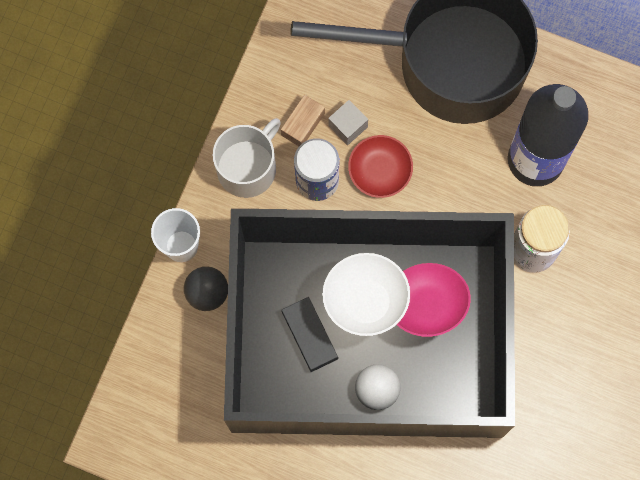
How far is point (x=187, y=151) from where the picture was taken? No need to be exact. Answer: about 3.4 metres
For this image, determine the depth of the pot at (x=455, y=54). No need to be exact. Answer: about 2.5 metres
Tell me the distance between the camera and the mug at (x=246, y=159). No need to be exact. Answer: about 2.5 metres
